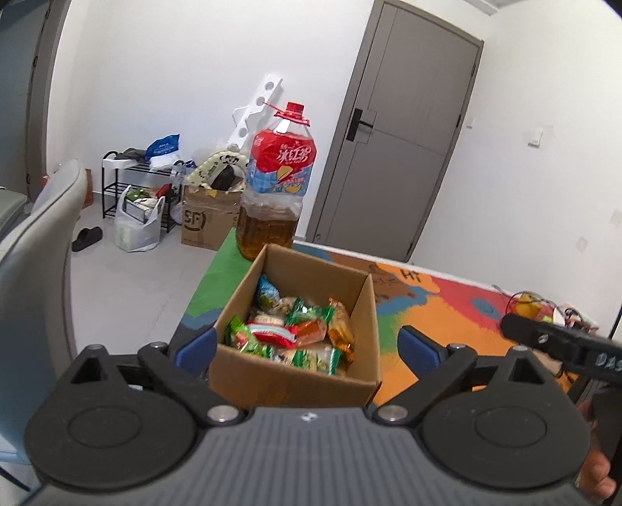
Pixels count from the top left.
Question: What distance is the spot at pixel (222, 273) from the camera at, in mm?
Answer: 483mm

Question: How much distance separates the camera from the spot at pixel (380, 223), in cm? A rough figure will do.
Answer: 215cm

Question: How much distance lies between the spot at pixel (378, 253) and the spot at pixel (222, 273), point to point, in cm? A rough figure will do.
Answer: 193cm

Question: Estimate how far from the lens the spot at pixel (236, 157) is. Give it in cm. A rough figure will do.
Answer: 153cm

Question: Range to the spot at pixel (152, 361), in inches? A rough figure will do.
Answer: 3in

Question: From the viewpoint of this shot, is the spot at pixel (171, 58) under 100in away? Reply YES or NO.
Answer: YES

